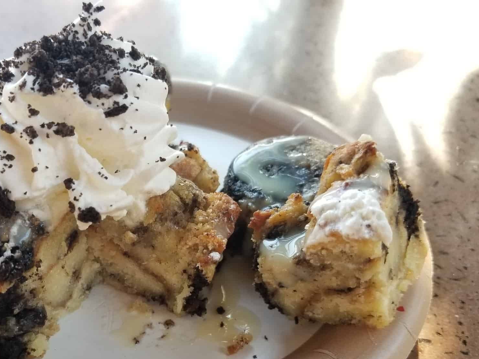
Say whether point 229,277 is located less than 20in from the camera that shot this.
Yes
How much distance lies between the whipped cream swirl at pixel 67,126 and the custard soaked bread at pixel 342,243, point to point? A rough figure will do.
About 4in
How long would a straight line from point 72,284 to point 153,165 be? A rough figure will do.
About 2in
